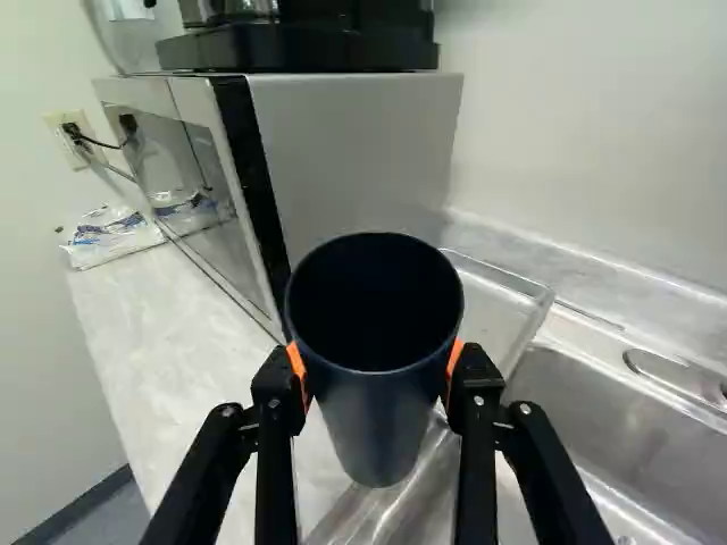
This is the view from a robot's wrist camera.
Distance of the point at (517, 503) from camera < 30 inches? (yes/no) Yes.
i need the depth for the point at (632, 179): It's about 14.9 inches away.
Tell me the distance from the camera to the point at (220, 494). 4.0 inches, roughly.
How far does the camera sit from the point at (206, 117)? It's roughly 8.3 inches from the lens.
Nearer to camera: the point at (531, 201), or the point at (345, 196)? The closer one is the point at (345, 196).
